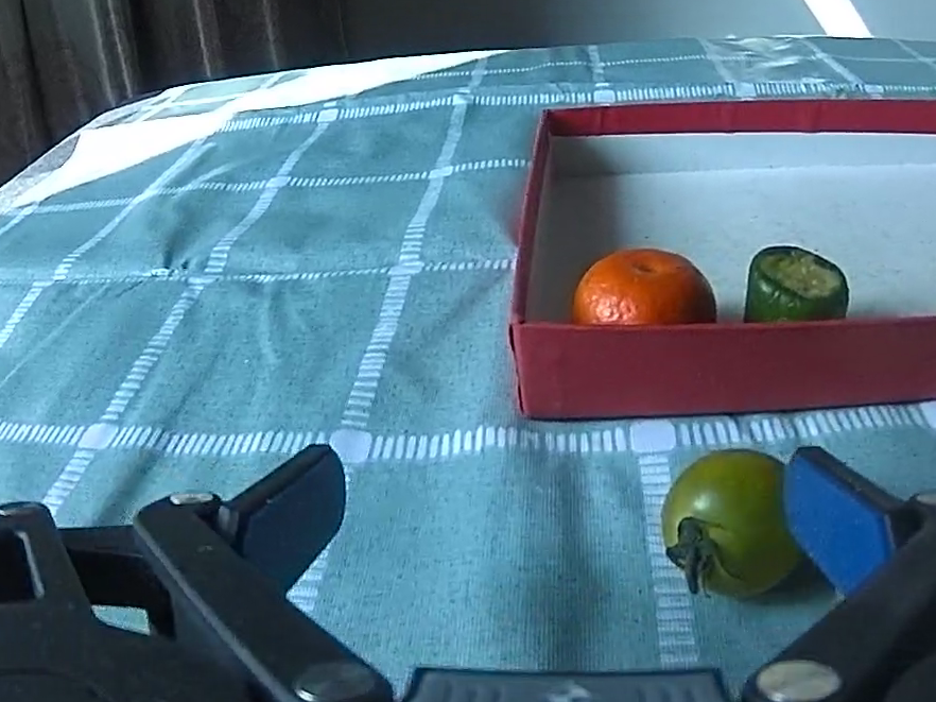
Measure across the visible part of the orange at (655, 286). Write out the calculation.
Actual span ≈ 4.0 cm
Edges: (577, 286), (709, 286)
Apparent span = 709 − 577 = 132 px
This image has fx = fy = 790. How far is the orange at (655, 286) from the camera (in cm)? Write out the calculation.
Distance = focal length × actual span / apparent span = 790 × 4.0 / 132 = 23.9 cm
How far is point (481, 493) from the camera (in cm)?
20.4
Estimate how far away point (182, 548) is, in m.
0.081
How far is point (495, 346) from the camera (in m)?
0.266
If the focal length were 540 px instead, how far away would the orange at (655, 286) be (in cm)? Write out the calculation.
Distance = focal length × actual span / apparent span = 540 × 4.0 / 132 = 16.4 cm
